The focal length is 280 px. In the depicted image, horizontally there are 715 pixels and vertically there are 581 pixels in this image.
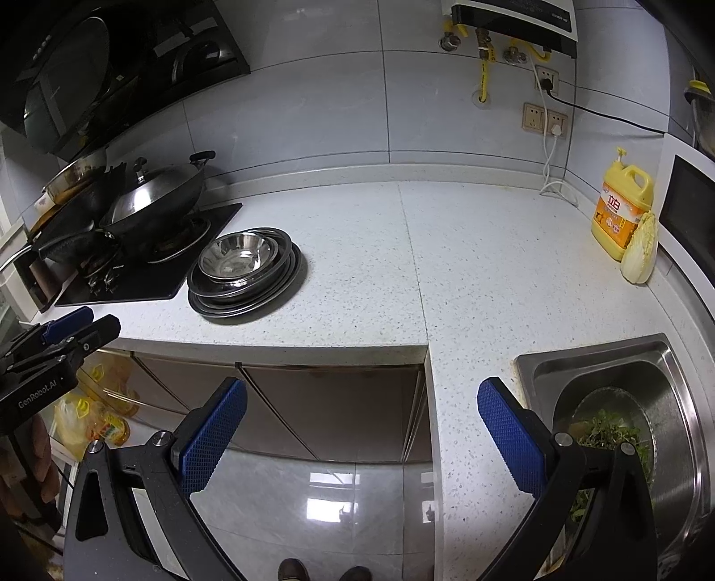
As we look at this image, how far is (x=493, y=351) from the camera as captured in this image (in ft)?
1.003

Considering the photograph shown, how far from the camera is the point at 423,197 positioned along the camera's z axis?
629mm

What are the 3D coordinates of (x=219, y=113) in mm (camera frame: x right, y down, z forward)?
(-396, -535, 578)

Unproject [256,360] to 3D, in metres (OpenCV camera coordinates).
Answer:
(-0.143, 0.084, 0.365)

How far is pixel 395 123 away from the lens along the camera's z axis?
0.616m

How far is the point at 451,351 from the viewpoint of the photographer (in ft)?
1.026

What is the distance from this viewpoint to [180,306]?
0.413m

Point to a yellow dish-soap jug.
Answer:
(621,209)

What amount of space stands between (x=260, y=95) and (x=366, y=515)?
4.478 feet

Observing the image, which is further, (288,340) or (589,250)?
(589,250)

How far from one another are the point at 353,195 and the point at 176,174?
1.459 feet

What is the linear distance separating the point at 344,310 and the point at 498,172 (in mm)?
650

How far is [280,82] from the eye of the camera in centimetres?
53.0

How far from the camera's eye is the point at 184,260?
0.518 metres

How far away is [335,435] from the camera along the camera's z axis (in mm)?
637

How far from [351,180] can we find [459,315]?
1.752ft

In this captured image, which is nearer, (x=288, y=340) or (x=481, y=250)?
(x=288, y=340)

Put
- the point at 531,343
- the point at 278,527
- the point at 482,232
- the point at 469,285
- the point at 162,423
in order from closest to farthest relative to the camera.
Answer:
the point at 531,343, the point at 469,285, the point at 482,232, the point at 278,527, the point at 162,423

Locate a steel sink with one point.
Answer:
(626, 402)
